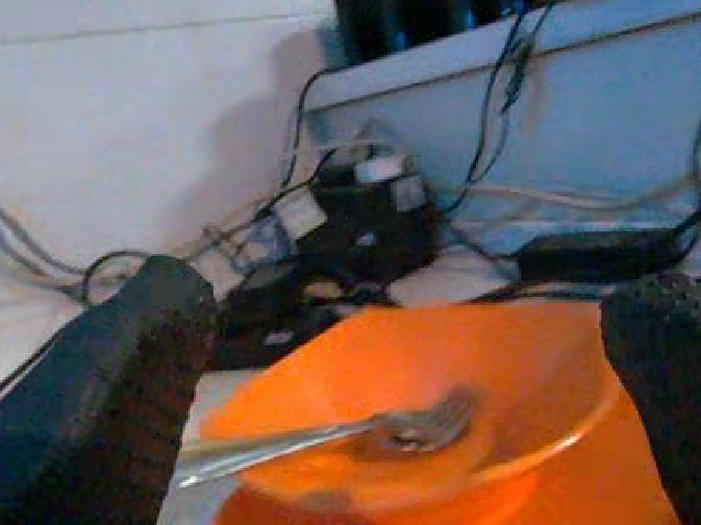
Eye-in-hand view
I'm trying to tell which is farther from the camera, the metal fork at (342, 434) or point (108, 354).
Comparing how far the metal fork at (342, 434) and point (108, 354) are from the camera, the farther is the metal fork at (342, 434).
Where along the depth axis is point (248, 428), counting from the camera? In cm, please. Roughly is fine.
The distance between the lens and point (248, 428) is 30 centimetres.
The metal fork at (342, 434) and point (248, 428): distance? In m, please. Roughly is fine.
The segment joining the metal fork at (342, 434) and point (248, 428) has a length of 0.05 metres.
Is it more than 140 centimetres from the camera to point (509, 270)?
Nope
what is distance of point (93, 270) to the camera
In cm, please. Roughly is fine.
The estimated depth of point (93, 270) from the camera is 67 centimetres.
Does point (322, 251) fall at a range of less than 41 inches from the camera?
Yep
